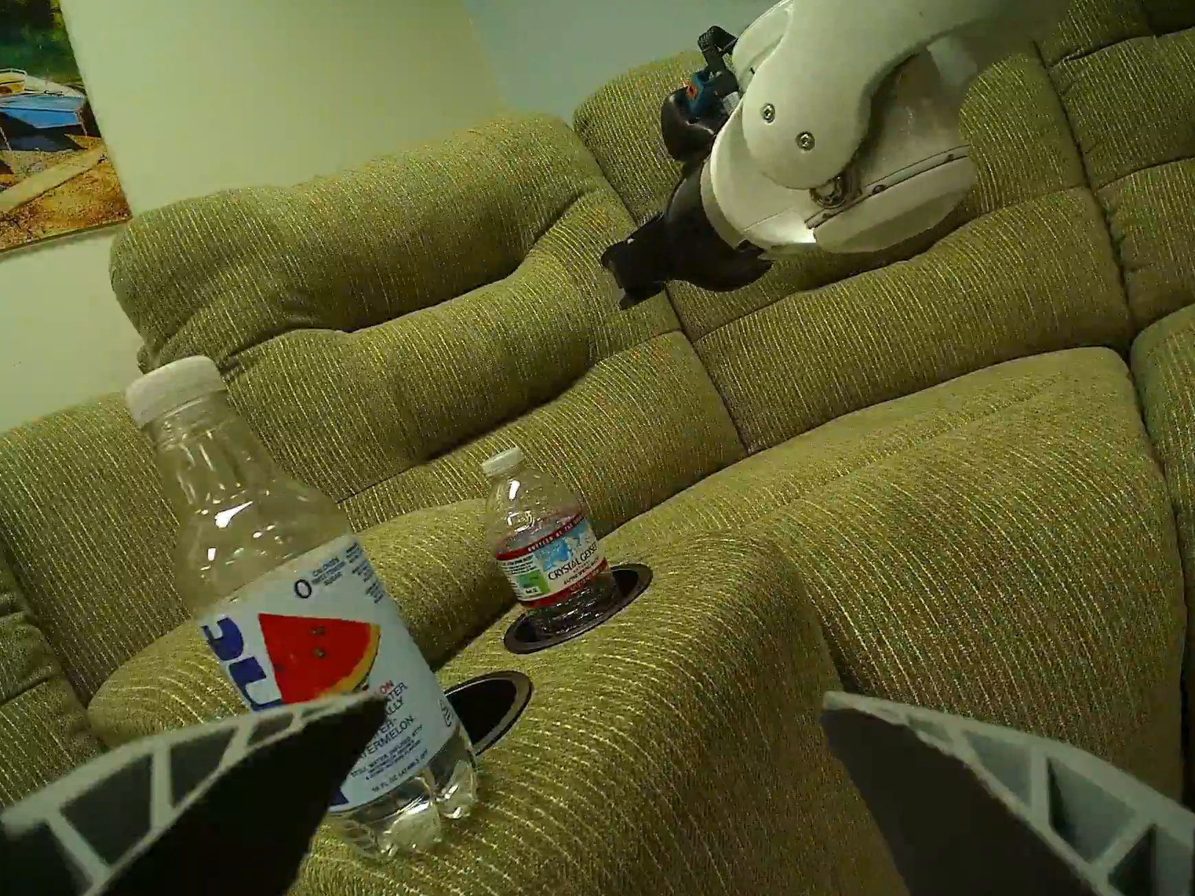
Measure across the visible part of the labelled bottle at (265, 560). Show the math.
Actual size ≈ 20.8 cm
Edge pixels: (157, 369), (427, 846)
Size in pixels = √((427 - 157)² + (846 - 369)²) = 548 px
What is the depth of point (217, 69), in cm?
117.6
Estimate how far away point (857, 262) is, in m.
0.970
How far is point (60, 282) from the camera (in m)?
0.942
